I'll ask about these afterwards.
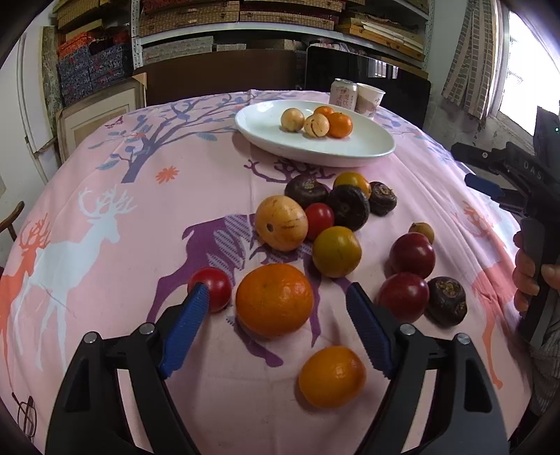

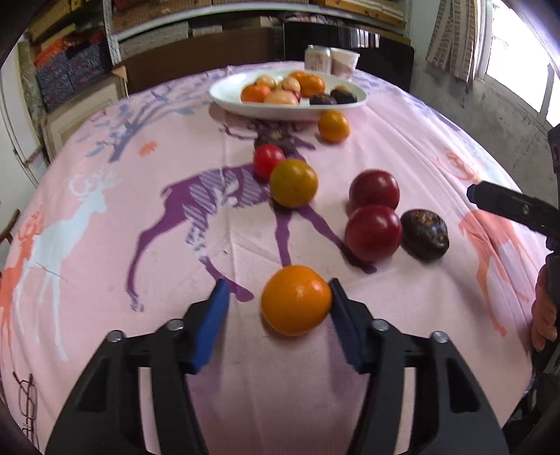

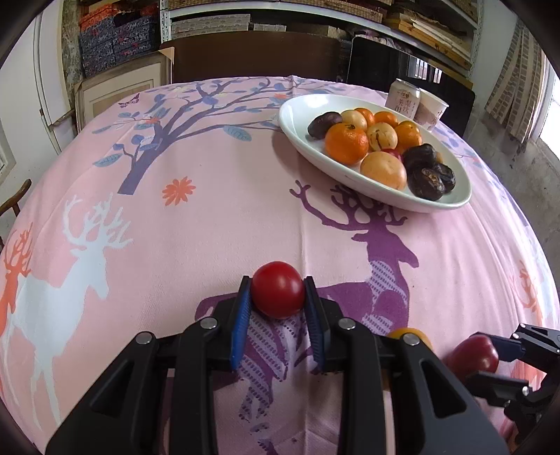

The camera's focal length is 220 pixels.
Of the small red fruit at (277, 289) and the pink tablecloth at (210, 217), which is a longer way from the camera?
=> the pink tablecloth
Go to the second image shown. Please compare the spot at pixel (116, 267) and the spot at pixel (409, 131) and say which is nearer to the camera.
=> the spot at pixel (116, 267)
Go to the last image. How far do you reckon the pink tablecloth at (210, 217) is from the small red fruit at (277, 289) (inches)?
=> 3.3in
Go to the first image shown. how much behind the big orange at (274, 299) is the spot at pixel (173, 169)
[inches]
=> 5.3in
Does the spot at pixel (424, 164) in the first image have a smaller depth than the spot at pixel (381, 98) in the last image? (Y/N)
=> Y
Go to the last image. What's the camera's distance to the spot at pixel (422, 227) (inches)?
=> 6.7in
